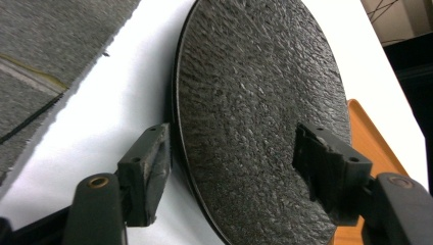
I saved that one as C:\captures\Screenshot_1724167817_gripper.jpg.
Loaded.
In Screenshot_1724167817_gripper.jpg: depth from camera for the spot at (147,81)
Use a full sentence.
Looking through the camera, the spot at (147,81) is about 4.6 inches away.

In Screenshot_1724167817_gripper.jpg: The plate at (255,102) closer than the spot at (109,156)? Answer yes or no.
No

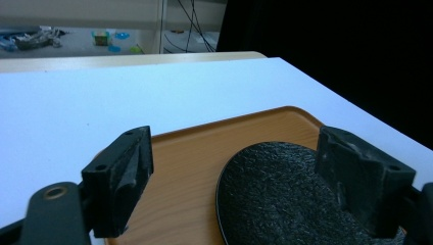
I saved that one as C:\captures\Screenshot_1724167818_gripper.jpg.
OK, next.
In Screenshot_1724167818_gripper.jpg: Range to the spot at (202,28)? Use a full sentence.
The camera sees the spot at (202,28) at a depth of 55.8 inches.

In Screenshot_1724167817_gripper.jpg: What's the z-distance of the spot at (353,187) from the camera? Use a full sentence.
The camera is separated from the spot at (353,187) by 2.8 inches.

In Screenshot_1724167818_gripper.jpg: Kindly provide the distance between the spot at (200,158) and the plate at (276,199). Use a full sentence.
The real-world distance between the spot at (200,158) and the plate at (276,199) is approximately 4.2 inches.

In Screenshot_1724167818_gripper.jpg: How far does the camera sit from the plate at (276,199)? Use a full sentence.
The plate at (276,199) appears at a camera distance of 10.1 inches.

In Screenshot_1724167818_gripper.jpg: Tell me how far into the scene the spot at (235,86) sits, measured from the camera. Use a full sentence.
The distance from the camera to the spot at (235,86) is 19.2 inches.

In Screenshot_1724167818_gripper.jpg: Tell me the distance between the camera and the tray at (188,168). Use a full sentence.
The camera depth at the tray at (188,168) is 10.9 inches.

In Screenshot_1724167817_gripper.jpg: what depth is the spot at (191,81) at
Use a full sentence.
The camera depth at the spot at (191,81) is 4.6 inches.

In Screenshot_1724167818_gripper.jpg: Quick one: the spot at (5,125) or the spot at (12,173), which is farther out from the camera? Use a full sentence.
Of the spot at (12,173) and the spot at (5,125), the more distant from the viewpoint is the spot at (5,125).

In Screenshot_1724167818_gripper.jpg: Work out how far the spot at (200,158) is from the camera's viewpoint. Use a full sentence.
The spot at (200,158) appears at a camera distance of 11.6 inches.

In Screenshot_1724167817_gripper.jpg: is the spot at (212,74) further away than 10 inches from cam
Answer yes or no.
No

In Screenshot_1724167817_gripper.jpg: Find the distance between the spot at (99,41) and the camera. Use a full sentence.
The spot at (99,41) appears at a camera distance of 24.2 inches.

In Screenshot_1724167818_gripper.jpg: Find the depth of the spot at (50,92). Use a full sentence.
The spot at (50,92) sits 13.6 inches from the camera.

